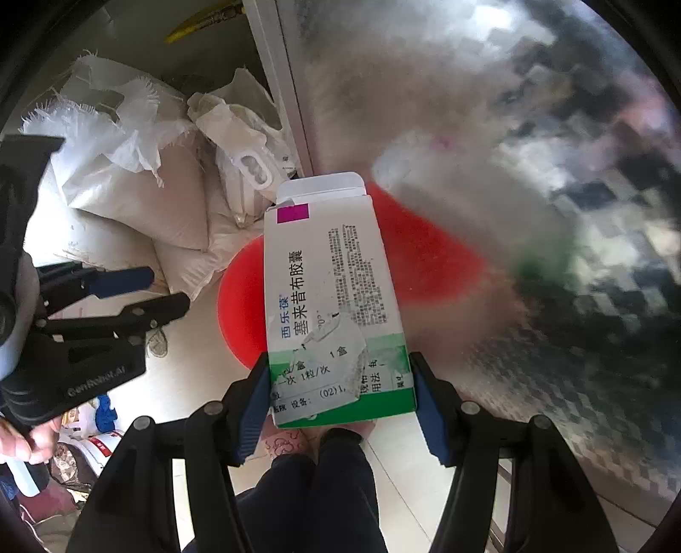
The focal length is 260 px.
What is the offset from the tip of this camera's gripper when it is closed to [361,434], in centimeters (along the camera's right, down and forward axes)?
(4.5, 31.3, 43.0)

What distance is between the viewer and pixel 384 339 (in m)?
0.10

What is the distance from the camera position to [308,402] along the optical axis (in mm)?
94

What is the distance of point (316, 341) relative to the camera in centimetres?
10.2

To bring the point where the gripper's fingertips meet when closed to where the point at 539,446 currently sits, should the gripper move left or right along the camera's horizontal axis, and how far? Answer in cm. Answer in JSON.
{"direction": "right", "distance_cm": 5.9}

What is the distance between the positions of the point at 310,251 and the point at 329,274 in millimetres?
15

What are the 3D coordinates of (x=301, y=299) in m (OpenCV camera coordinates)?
(-0.017, 0.004, 0.109)

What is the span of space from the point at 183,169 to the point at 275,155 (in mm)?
142

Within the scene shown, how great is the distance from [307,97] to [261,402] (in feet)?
0.67

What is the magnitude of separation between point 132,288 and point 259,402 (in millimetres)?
134

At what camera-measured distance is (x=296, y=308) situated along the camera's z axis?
0.11 metres

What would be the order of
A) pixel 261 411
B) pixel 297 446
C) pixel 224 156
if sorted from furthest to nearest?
pixel 297 446, pixel 224 156, pixel 261 411

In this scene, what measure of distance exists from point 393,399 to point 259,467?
26.86 inches

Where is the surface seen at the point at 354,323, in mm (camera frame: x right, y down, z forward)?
(5, 14, 104)

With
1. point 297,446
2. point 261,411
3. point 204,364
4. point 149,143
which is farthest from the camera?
point 204,364

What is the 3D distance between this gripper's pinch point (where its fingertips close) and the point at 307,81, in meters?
0.19

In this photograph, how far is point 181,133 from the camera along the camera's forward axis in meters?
0.23

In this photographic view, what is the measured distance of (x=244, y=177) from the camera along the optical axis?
36.8 centimetres

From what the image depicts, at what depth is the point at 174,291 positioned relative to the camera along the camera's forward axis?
17.70 inches

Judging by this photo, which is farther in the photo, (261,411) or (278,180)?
(278,180)

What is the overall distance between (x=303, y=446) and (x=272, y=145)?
0.61 meters

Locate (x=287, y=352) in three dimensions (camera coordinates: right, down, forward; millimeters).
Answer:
(-22, 26, 102)

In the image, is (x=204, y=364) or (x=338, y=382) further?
(x=204, y=364)

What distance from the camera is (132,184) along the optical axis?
0.23 metres

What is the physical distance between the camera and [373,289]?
109 millimetres

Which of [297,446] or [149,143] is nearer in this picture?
[149,143]

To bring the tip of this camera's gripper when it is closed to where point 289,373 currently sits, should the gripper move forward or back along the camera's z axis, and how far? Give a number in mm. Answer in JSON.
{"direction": "back", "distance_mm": 30}
